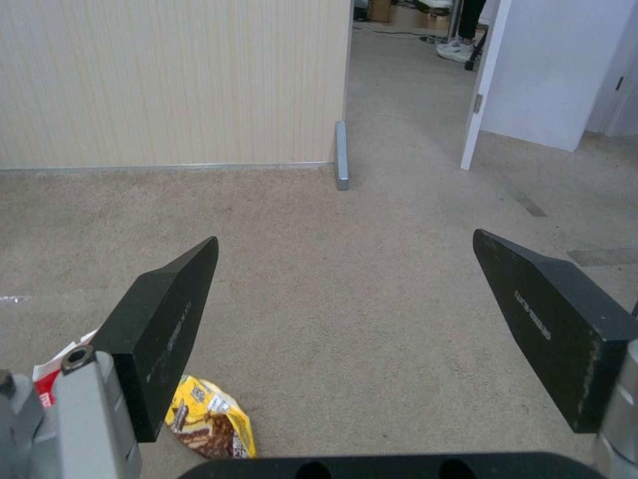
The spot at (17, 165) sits 91.3 cm from the camera.
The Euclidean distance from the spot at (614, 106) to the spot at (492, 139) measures 63.1 cm.
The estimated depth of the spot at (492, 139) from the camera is 136.5 cm.
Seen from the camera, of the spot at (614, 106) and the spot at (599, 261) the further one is the spot at (614, 106).
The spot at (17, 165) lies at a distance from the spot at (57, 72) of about 25.5 cm.
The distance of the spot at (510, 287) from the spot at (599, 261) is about 97.5 cm.
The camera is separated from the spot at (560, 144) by 133.7 cm.
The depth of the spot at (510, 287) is 10.7 cm.
